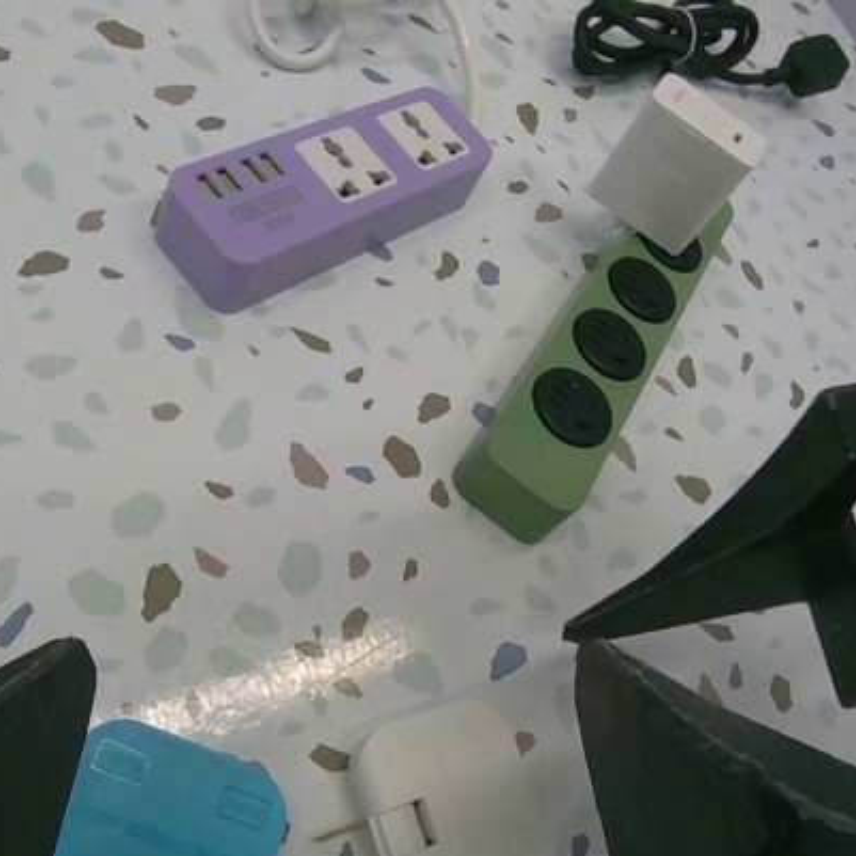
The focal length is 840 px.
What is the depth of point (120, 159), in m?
0.34
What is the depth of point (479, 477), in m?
0.32
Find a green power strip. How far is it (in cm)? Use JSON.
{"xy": [530, 468], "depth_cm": 31.6}
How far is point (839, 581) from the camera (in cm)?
23.5
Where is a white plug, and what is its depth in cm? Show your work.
Location: (684, 154)
Endpoints: (627, 131), (724, 200)
Apparent span = √((724 - 627)² + (200 - 131)²) = 119 px
Real span ≈ 5.3 cm
Distance = focal length × real span / apparent span = 840 × 5.3 / 119 = 37.4 cm
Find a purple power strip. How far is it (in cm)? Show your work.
Location: (261, 214)
Endpoints: (294, 129), (352, 257)
Apparent span = √((352 - 294)² + (257 - 129)²) = 141 px
Real span ≈ 5.6 cm
Distance = focal length × real span / apparent span = 840 × 5.6 / 141 = 33.4 cm
